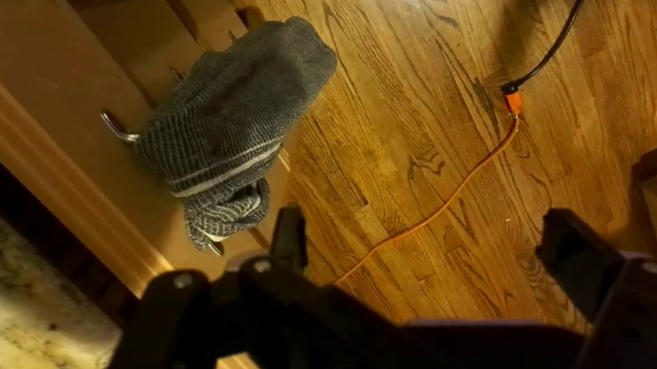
[INFO] farther from viewpoint pixel <283, 262> vs the gray towel at pixel <235, 108>: the gray towel at pixel <235, 108>
[INFO] real distance pixel <601, 267> to the gray towel at pixel <235, 108>: 30 cm
[INFO] farther one between pixel <555, 91> and pixel <107, 232>: pixel <555, 91>
[INFO] range delta pixel <461, 254> minus pixel <601, 267>: 117 cm
[INFO] shallower of pixel <221, 165> and pixel <593, 15>: pixel <221, 165>
[INFO] real distance pixel <283, 262> to pixel <593, 15>: 115 cm
